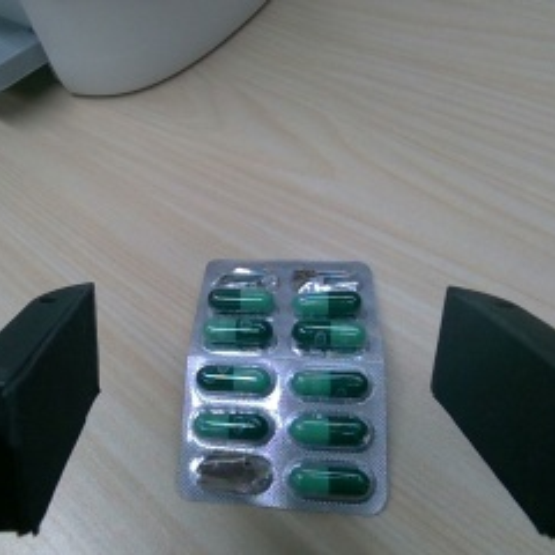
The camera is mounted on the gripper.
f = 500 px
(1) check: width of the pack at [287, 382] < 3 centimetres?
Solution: No
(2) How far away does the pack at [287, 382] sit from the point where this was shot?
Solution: 13.9 centimetres
